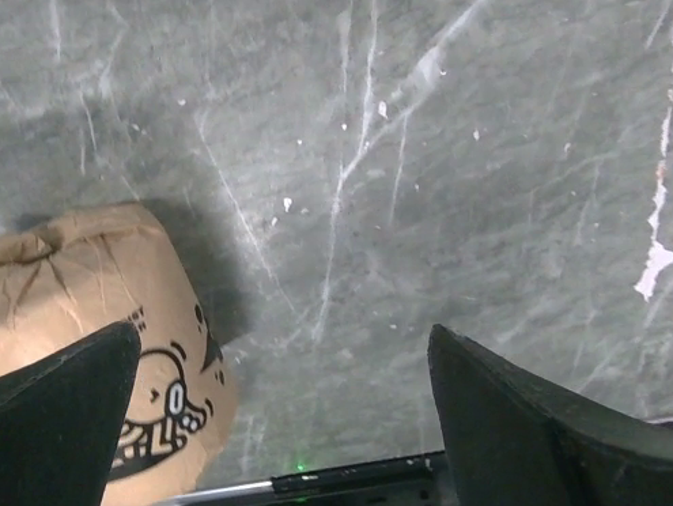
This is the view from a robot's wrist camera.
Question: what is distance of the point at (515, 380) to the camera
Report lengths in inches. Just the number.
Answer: 4.2

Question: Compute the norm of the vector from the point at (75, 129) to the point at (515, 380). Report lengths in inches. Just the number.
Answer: 9.3

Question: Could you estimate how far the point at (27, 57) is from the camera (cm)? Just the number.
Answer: 23.7

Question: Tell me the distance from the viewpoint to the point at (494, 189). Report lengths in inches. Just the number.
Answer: 11.2

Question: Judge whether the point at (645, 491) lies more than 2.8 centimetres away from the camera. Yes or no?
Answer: yes

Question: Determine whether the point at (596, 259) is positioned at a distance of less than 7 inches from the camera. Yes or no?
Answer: no

